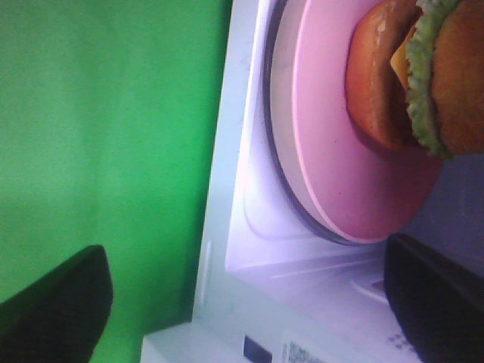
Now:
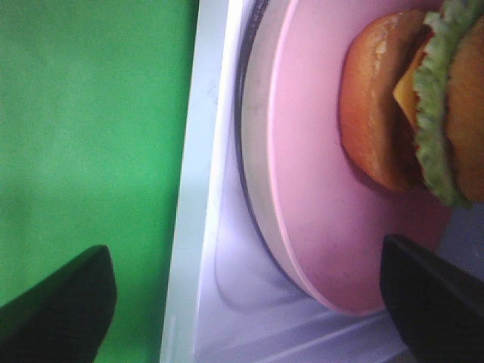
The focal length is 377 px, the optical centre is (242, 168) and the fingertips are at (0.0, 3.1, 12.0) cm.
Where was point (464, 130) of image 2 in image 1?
[445, 90]
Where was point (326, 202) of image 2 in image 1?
[333, 156]
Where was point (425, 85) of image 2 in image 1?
[415, 53]
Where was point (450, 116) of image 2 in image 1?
[434, 79]
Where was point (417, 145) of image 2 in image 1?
[407, 103]
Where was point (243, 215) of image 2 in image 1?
[266, 162]
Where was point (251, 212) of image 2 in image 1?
[275, 157]
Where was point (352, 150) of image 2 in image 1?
[356, 113]
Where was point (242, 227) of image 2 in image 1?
[265, 171]
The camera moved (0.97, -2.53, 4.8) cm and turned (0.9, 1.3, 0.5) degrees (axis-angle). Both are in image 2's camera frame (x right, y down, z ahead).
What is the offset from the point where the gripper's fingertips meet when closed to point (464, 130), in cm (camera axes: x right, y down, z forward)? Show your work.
In image 1: (445, 90)
Lens distortion: small
Corrected for the turn = (445, 90) rotated by (-0.9, -1.3, -0.5) degrees = (433, 95)
Disparity in y = 95 - 130 = -35 px
Pixels from centre = 95 - 168 = -73 px
Depth = (focal length · move down - pixels from centre · move ahead) / disparity = (377 · (-2.53) - (-73) · 4.8) / (-35) = (-953.81 - (-350.4)) / (-35) = -603.41 / (-35) = 17.2 cm
Right of the camera = (x - centre x) · depth / focal length = (464 - 242) · 17.2 / 377 = 10.1 cm
Down from the camera = (y - centre y) · depth / focal length = (130 - 168) · 17.2 / 377 = -1.7 cm
Offset = (right, down, depth) - fingertips = (10.1, -1.7, 17.2) - (0.0, 3.1, 12.0) = (10.1, -4.8, 5.2) cm
Between the fingers? no
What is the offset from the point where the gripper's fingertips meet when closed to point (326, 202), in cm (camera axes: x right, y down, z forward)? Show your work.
In image 1: (333, 156)
Lens distortion: small
Corrected for the turn = (333, 156) rotated by (-0.9, -1.3, -0.5) degrees = (324, 161)
Disparity in y = 161 - 202 = -41 px
Pixels from centre = 161 - 168 = -7 px
Depth = (focal length · move down - pixels from centre · move ahead) / disparity = (377 · (-2.53) - (-7) · 4.8) / (-41) = (-953.81 - (-33.6)) / (-41) = -920.21 / (-41) = 22.4 cm
Right of the camera = (x - centre x) · depth / focal length = (326 - 242) · 22.4 / 377 = 5.0 cm
Down from the camera = (y - centre y) · depth / focal length = (202 - 168) · 22.4 / 377 = 2.0 cm
Offset = (right, down, depth) - fingertips = (5.0, 2.0, 22.4) - (0.0, 3.1, 12.0) = (5.0, -1.1, 10.4) cm
Between the fingers? no
